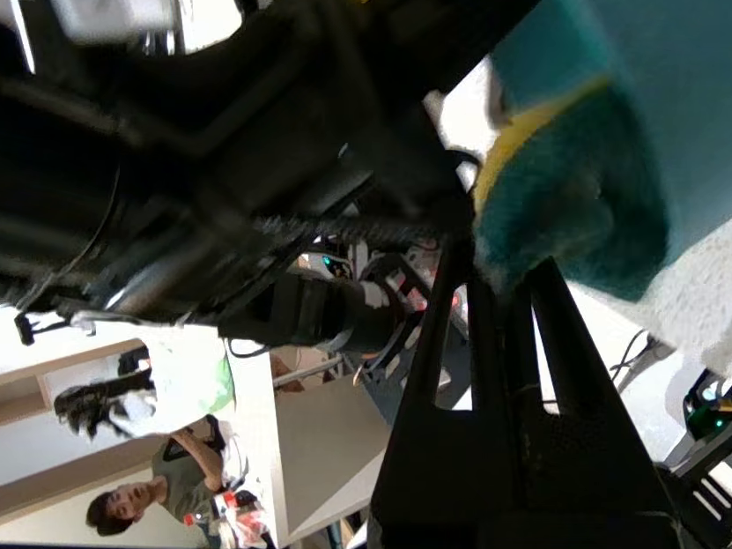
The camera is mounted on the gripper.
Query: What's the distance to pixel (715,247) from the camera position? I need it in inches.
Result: Pixel (715,247) has a depth from the camera of 11.6 inches.
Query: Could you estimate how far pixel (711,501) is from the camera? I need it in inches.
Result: The camera is separated from pixel (711,501) by 32.8 inches.
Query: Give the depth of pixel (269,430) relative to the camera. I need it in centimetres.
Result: Relative to the camera, pixel (269,430) sits at a depth of 153.4 centimetres.
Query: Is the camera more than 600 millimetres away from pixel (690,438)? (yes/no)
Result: yes
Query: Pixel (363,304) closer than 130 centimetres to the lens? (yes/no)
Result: yes
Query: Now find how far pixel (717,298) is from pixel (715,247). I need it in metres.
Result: Between pixel (715,247) and pixel (717,298), the distance is 0.030 metres.
